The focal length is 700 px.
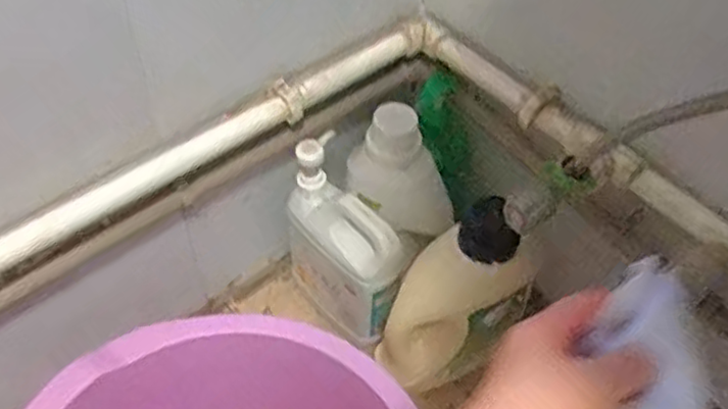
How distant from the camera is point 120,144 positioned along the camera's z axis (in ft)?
1.959

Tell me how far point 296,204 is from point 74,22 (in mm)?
294

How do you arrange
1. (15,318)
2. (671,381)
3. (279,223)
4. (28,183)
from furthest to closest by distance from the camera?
(279,223) → (15,318) → (28,183) → (671,381)

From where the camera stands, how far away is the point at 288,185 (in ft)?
2.530

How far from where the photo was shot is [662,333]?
0.366m

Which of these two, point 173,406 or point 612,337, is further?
point 173,406

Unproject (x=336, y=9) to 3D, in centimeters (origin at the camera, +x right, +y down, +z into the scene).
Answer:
(-2.6, -18.0, 65.2)

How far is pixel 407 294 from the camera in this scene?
69.1cm

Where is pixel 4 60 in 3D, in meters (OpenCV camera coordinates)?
(-0.259, -0.104, 0.503)

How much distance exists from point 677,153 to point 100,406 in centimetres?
54.0

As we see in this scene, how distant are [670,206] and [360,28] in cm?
32.9

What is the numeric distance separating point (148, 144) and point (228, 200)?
13.1 centimetres

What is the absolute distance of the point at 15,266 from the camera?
0.571m

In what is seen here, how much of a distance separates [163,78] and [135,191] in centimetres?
10.0

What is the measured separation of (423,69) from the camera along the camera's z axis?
0.753 meters

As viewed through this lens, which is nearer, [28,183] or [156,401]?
[28,183]

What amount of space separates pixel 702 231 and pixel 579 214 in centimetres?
10.0

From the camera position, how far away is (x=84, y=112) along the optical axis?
1.862 feet

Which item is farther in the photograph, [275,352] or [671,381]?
[275,352]

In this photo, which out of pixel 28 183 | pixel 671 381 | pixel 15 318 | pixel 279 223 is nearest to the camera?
pixel 671 381

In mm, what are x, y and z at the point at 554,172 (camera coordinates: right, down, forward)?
(155, -26, 574)

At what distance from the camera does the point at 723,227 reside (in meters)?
0.580

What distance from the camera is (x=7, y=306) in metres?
0.600
